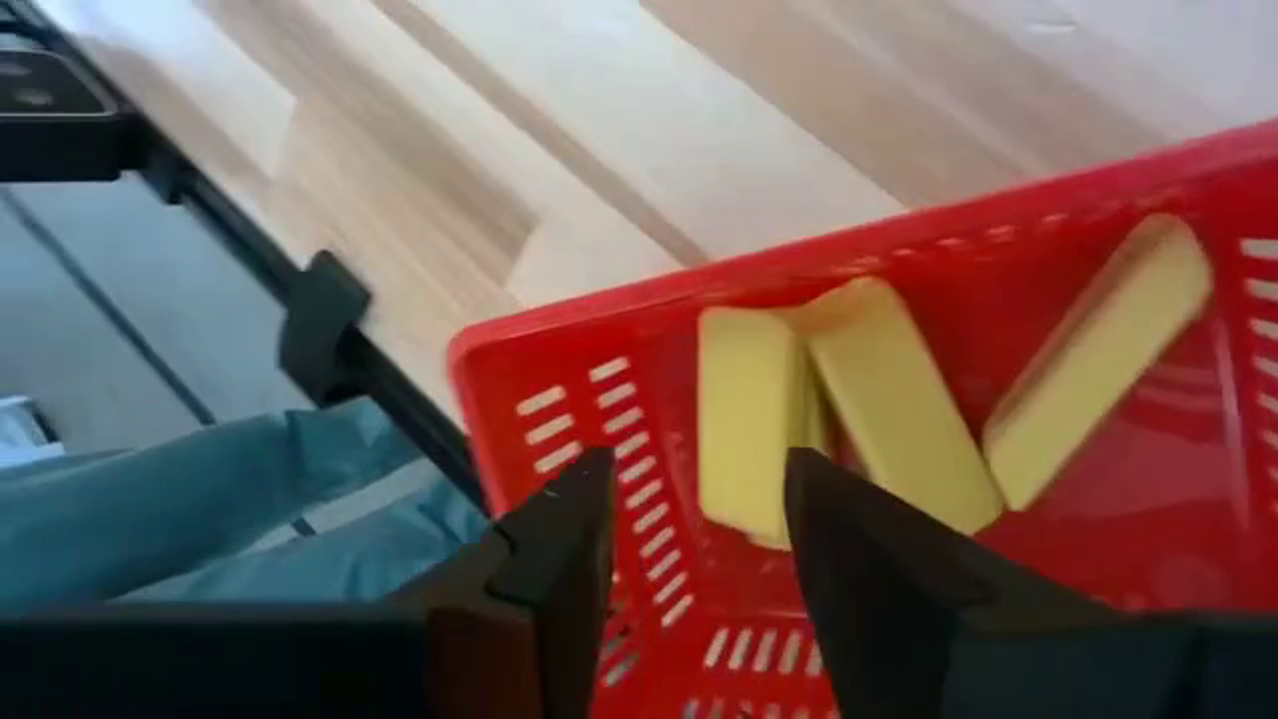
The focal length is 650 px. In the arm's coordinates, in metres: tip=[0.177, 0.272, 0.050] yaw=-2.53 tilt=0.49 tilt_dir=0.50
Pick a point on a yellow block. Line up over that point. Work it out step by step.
Yellow block: pixel (751, 362)
Where the gripper would land: (765, 406)
Error right in the picture ≈ -0.004 m
Error up in the picture ≈ 0.010 m
Picture right, in the arm's axes = (cos(yaw), sin(yaw)) = (cos(-2.53), sin(-2.53)) = (-0.819, -0.574)
Picture up, in the arm's axes = (-sin(yaw), cos(yaw)) = (0.574, -0.819)
Move = error right * picture right + error up * picture up = -0.004 * (-0.819, -0.574) + 0.010 * (0.574, -0.819) = (0.009, -0.006) m
New position = tip + move = (0.177, 0.272) + (0.009, -0.006) = (0.186, 0.266) m
Length of the move = sqrt(0.009^2 + (-0.006)^2) = 0.011 m
Already lined up (within 0.02 m)? 0.011 < 0.02, so yes
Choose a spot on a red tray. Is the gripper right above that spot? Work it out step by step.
Red tray: pixel (1147, 530)
Where the gripper would land: (765, 406)
Error right in the picture ≈ 0.076 m
Error up in the picture ≈ -0.023 m
Picture right, in the arm's axes = (cos(yaw), sin(yaw)) = (cos(-2.53), sin(-2.53)) = (-0.819, -0.574)
Picture up, in the arm's axes = (-sin(yaw), cos(yaw)) = (0.574, -0.819)
Move = error right * picture right + error up * picture up = 0.076 * (-0.819, -0.574) + (-0.023) * (0.574, -0.819) = (-0.075, -0.025) m
New position = tip + move = (0.177, 0.272) + (-0.075, -0.025) = (0.102, 0.247) m
Length of the move = sqrt((-0.075)^2 + (-0.025)^2) = 0.079 m
Lined up (within 0.02 m)? 0.079 >= 0.02, so no
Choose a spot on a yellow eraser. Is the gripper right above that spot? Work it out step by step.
Yellow eraser: pixel (1147, 292)
Where the gripper would land: (765, 406)
Error right in the picture ≈ 0.062 m
Error up in the picture ≈ 0.030 m
Picture right, in the arm's axes = (cos(yaw), sin(yaw)) = (cos(-2.53), sin(-2.53)) = (-0.819, -0.574)
Picture up, in the arm's axes = (-sin(yaw), cos(yaw)) = (0.574, -0.819)
Move = error right * picture right + error up * picture up = 0.062 * (-0.819, -0.574) + 0.030 * (0.574, -0.819) = (-0.034, -0.060) m
New position = tip + move = (0.177, 0.272) + (-0.034, -0.060) = (0.143, 0.212) m
Length of the move = sqrt((-0.034)^2 + (-0.060)^2) = 0.069 m
Lined up (within 0.02 m)? 0.069 >= 0.02, so no
